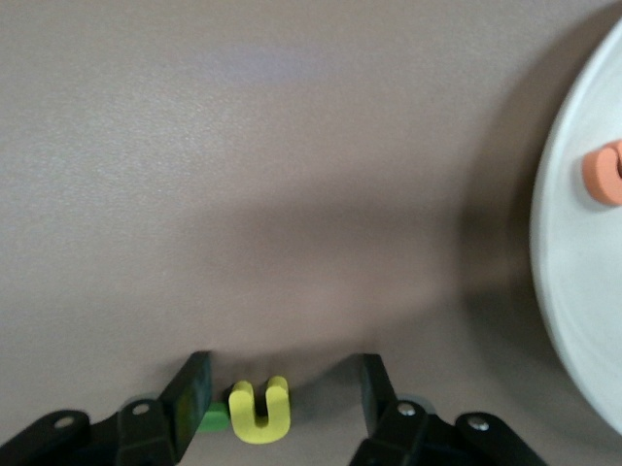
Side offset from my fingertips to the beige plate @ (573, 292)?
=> 11.6 centimeters to the right
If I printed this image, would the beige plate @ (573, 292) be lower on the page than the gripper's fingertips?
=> no
